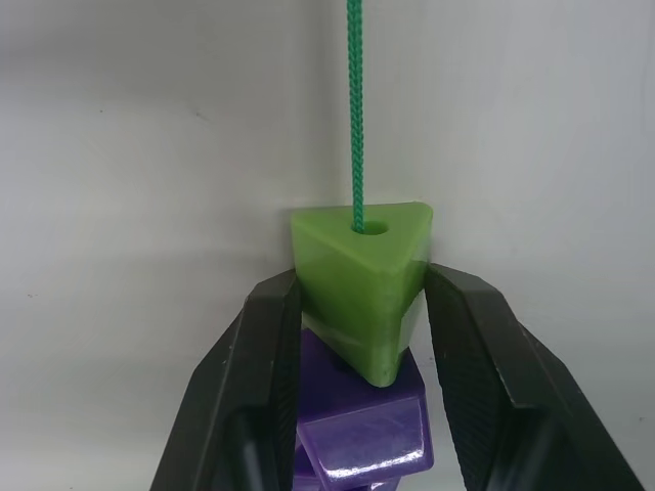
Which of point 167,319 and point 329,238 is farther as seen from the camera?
point 167,319

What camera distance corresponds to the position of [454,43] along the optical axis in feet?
0.253

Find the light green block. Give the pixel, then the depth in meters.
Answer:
(363, 280), 0.077 meters

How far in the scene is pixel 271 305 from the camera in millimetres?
72

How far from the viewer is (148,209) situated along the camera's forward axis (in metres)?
0.093

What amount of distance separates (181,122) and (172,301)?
4.6cm

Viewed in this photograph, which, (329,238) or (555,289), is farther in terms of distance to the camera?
(555,289)

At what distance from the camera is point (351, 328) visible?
0.086m

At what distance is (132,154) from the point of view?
3.41 inches

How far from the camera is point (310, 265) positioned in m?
0.086

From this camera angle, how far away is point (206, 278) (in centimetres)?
10.2

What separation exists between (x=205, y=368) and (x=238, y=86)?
0.179 ft

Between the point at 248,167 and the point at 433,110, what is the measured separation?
41 mm

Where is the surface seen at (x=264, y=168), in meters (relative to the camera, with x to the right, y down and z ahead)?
(-0.014, -0.017, 0.090)

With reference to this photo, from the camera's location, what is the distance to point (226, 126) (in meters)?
0.085

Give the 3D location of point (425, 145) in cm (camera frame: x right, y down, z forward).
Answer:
(2.1, -2.1, 8.7)
